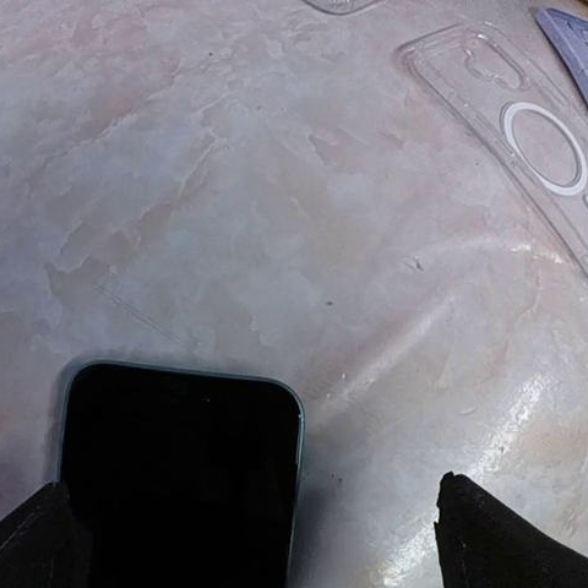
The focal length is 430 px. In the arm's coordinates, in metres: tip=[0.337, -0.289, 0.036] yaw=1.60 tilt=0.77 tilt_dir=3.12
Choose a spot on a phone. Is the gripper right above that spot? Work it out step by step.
Phone: pixel (181, 459)
Spot straight below the gripper: (251, 495)
Offset right in the image ~ -0.020 m
Offset up in the image ~ 0.011 m
Image right, in the arm's axes = (cos(yaw), sin(yaw)) = (cos(1.60), sin(1.60)) = (-0.029, 1.000)
Image up, in the arm's axes = (-sin(yaw), cos(yaw)) = (-1.000, -0.029)
Move = offset right * image right + offset up * image up = -0.020 * (-0.029, 1.000) + 0.011 * (-1.000, -0.029) = (-0.010, -0.020) m
Goal = tip + move = (0.337, -0.289) + (-0.010, -0.020) = (0.327, -0.309) m
Distance to move = sqrt((-0.010)**2 + (-0.020)**2) = 0.022 m
Lined up (within 0.02 m)? 0.022 >= 0.02, so no
